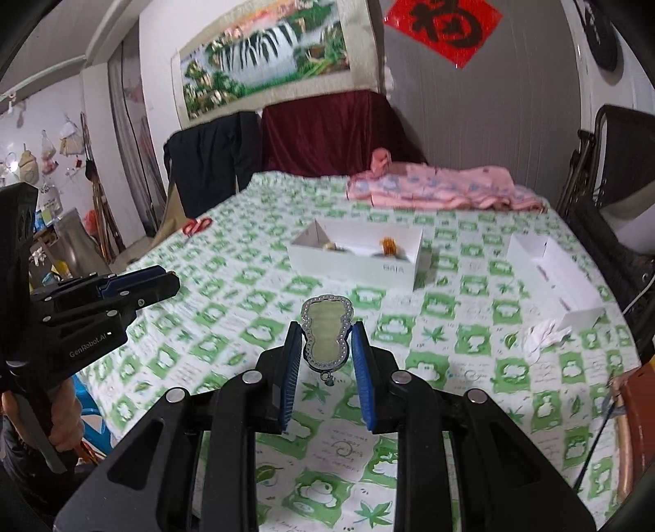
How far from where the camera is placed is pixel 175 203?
1075mm

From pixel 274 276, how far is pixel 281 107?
671 mm

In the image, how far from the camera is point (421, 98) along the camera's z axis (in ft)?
2.282

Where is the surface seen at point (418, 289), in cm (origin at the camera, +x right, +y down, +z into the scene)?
(12.4, 2.8, 31.9)

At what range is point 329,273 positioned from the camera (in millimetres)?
361

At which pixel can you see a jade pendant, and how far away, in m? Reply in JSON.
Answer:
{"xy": [326, 334], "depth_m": 0.124}

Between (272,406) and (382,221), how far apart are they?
47.1 cm

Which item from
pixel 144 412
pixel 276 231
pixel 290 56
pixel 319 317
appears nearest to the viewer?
pixel 319 317

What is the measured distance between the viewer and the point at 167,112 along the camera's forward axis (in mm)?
1171

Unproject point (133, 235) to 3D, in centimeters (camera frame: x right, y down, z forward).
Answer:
(-215.1, -36.7, 220.5)

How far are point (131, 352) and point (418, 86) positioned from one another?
3.462 ft

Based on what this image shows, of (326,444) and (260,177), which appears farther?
(260,177)

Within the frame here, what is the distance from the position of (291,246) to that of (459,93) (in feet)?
2.645

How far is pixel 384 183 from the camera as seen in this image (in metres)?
0.631

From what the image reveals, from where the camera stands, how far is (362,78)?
70.4cm

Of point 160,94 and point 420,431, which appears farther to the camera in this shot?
point 160,94

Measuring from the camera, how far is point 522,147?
1.990 feet

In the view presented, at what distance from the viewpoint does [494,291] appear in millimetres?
287
